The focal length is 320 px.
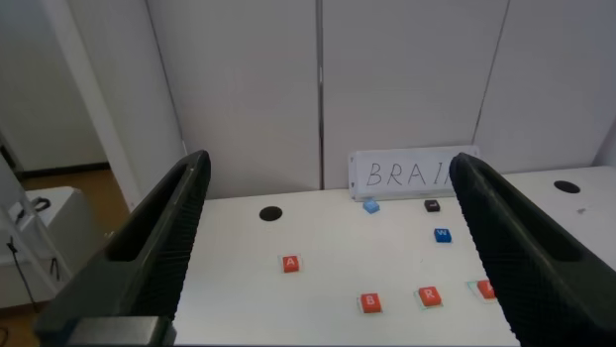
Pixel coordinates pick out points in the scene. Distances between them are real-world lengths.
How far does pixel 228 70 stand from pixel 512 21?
0.634 m

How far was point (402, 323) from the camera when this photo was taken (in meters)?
0.552

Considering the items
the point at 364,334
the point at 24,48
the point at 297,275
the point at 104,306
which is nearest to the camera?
the point at 104,306

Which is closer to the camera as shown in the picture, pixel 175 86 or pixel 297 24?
pixel 297 24

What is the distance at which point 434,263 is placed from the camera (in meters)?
0.660

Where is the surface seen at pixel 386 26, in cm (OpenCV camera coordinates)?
(16.7, -31.2, 67.9)

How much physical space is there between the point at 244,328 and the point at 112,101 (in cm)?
42.1

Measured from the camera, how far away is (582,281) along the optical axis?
7.3cm

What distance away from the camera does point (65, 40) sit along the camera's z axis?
387mm

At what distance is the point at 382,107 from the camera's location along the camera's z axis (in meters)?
0.777

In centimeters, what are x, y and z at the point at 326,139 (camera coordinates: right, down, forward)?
(4.6, -8.6, 80.6)

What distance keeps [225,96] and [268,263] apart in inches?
15.15

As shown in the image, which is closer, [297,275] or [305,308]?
[305,308]

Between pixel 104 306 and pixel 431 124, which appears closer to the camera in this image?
pixel 104 306

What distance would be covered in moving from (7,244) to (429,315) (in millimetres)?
1449

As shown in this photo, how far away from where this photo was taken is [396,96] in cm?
76.5

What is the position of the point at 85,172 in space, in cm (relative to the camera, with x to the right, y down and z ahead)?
(-171.5, -1.2, 242.0)

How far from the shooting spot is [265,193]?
0.881m

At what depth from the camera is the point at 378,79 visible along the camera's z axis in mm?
740

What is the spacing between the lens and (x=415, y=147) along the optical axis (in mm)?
844

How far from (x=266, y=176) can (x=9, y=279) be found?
3.953 ft

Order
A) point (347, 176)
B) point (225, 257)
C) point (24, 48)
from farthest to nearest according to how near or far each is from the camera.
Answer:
point (24, 48) > point (347, 176) > point (225, 257)

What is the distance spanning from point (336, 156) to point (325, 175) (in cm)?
6.5
